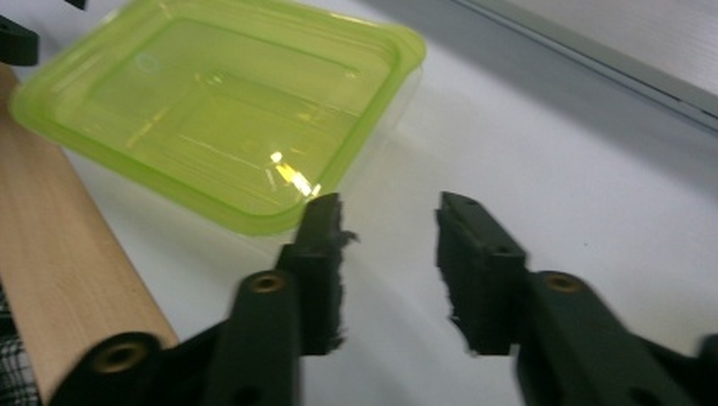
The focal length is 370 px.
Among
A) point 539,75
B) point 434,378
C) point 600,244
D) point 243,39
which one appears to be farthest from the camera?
point 243,39

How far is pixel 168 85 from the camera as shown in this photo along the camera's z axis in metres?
0.23

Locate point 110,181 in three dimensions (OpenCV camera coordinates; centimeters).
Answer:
(-13.1, -1.1, 19.4)

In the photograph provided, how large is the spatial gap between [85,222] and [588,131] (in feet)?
0.87

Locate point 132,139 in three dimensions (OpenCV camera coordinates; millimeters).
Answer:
(-128, -36, 207)

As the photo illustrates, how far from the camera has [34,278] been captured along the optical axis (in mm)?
180

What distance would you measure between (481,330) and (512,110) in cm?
15.6

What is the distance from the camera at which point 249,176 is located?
191 millimetres

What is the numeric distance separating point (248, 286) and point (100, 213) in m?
0.17

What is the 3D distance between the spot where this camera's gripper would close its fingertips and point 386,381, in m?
0.07

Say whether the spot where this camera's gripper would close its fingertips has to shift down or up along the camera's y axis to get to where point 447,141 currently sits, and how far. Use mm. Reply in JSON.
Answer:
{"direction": "up", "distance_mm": 38}

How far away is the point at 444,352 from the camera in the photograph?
140mm

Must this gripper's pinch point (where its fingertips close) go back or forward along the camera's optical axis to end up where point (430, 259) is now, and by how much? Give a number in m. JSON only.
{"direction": "forward", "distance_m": 0.046}

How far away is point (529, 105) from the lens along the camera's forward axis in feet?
0.65

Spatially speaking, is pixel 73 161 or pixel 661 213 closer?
pixel 661 213

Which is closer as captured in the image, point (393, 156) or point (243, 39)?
point (393, 156)

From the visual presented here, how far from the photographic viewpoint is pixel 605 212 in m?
0.16

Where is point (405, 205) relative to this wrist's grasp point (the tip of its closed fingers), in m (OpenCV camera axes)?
(0.013, -0.005, 0.061)

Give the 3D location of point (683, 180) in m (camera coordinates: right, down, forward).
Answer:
(0.150, -0.010, 0.168)

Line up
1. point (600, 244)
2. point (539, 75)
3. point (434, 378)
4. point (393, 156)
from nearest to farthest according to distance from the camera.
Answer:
point (434, 378), point (600, 244), point (393, 156), point (539, 75)

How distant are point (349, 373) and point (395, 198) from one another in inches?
3.09

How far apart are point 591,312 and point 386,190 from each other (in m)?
0.12

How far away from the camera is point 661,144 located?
0.18m

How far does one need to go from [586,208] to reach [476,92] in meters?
0.09

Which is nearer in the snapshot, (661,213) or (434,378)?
(434,378)

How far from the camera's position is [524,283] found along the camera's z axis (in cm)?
7.1

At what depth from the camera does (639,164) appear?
6.87 inches
